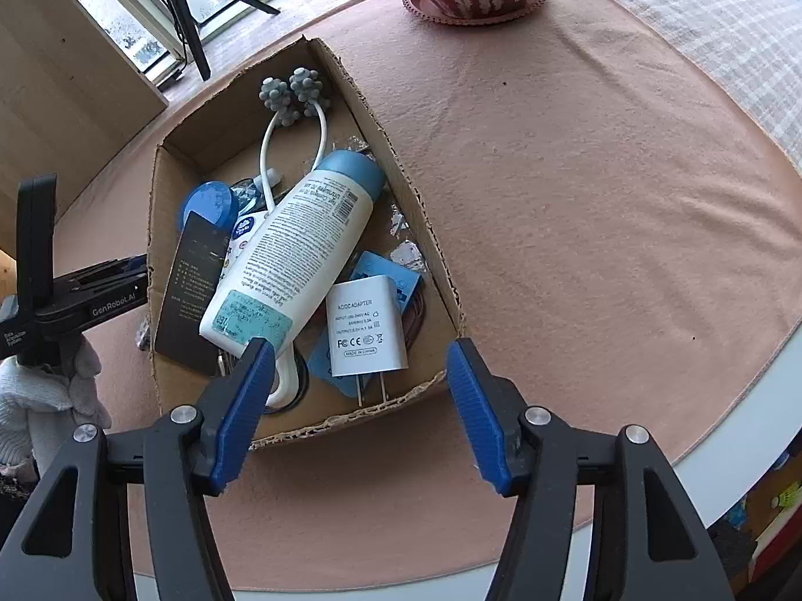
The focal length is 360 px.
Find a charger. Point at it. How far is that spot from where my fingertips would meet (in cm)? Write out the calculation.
Where the fingertips would meet: at (362, 351), depth ≈ 12.9 cm
Charger: at (362, 309), depth ≈ 17.1 cm
Forward = object depth − fingertip depth = 17.1 − 12.9 = 4.2 cm
Right of the fingertips ≈ 0.0 cm
Down from the fingertips ≈ -0.9 cm
Straight-line distance = √(forward² + right² + down²) = √(4.2² + 0.0² + (-0.9)²) = 4.3 cm
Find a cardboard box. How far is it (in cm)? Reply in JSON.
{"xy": [217, 142], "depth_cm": 29.7}
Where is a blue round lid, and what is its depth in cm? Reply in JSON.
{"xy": [211, 199], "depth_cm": 24.4}
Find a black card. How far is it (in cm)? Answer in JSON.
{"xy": [195, 270], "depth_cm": 21.2}
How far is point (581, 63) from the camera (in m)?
0.215
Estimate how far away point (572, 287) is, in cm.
17.0
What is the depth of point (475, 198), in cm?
21.2
